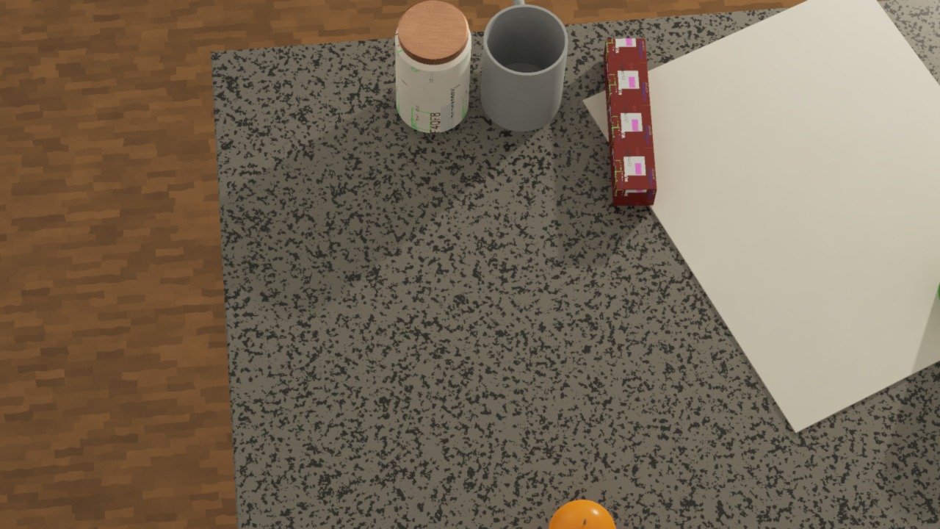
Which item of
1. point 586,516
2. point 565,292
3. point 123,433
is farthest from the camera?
point 123,433

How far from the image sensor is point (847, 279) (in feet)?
6.552

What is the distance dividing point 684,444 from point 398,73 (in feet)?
1.569

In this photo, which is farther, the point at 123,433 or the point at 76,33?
the point at 76,33

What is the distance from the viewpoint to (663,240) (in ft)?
6.613

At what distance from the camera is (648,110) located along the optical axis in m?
2.042

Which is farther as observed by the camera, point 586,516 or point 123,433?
point 123,433

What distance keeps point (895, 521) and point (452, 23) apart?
65.7 cm

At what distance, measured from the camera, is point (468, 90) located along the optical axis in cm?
204.9

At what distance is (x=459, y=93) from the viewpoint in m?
2.013

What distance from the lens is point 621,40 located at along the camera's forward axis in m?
2.081

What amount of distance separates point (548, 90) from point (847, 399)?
43.8 centimetres

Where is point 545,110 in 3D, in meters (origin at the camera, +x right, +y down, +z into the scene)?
(0.079, -0.162, 2.047)

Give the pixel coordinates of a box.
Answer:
(629, 123)

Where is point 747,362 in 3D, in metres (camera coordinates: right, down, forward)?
(0.280, 0.099, 1.955)

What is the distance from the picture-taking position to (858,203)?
203.8 centimetres

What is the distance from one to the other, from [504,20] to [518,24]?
0.024 meters

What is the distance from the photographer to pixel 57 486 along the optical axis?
2.747 m
